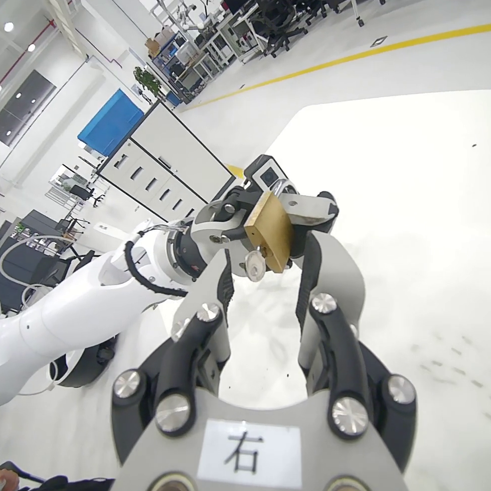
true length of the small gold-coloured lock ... 0.044 meters
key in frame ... Yep
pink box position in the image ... Can't see any pink box
